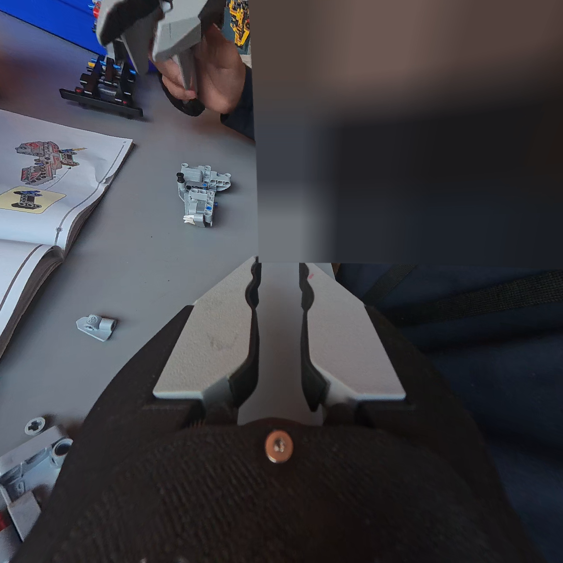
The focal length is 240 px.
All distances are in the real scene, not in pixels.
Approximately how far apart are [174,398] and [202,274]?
0.154 meters

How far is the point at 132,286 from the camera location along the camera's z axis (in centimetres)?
18.0

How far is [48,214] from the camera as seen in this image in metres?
0.178

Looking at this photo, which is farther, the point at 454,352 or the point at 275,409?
the point at 454,352

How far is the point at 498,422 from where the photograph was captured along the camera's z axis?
0.158 meters

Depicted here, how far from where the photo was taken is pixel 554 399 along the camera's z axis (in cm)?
13.8

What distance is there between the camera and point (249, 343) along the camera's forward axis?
0.078 m

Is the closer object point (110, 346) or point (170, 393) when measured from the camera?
point (170, 393)

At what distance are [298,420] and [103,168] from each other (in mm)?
301

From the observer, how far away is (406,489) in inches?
1.73

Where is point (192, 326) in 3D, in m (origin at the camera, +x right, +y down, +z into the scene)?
(-0.032, 0.016, 0.084)

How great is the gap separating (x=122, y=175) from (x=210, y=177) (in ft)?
0.294

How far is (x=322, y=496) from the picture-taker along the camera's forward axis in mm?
43

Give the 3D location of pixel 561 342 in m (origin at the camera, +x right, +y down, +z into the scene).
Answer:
(0.168, 0.037, 0.142)

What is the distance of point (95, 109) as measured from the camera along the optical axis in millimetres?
310

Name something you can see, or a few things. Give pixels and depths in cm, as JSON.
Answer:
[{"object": "booklet", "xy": [45, 188], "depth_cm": 20.2}, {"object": "black frame assembly", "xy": [103, 88], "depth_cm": 32.2}, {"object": "grey table", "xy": [146, 274], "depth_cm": 19.0}, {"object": "grey lego assembly", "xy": [199, 196], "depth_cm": 23.6}]

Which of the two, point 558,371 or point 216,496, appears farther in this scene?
point 558,371

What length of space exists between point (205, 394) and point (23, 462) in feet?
0.357
